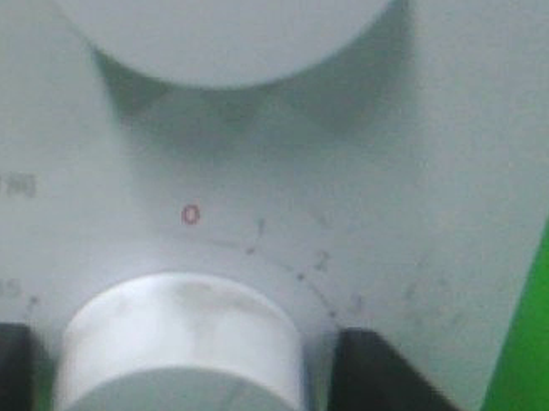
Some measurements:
[INFO] range to point (120, 178): 10.4cm
[INFO] point (195, 311) distance from lens: 10.8cm
[INFO] point (103, 307) distance from viewpoint: 11.2cm
[INFO] depth to point (418, 67): 9.9cm
[INFO] point (385, 74) camera range: 9.9cm
[INFO] camera depth of point (209, 168): 10.3cm
[INFO] depth reading for point (73, 322): 11.5cm
